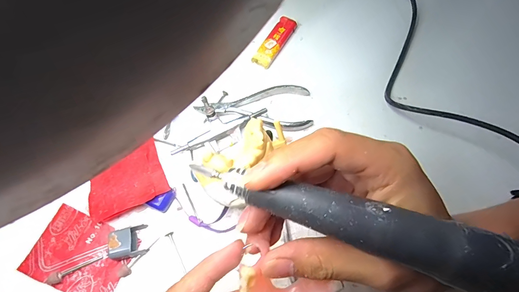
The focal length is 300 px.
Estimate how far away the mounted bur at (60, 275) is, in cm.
24.6
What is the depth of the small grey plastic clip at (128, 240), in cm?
25.1
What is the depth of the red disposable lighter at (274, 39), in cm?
35.7
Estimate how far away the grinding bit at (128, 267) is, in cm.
25.1
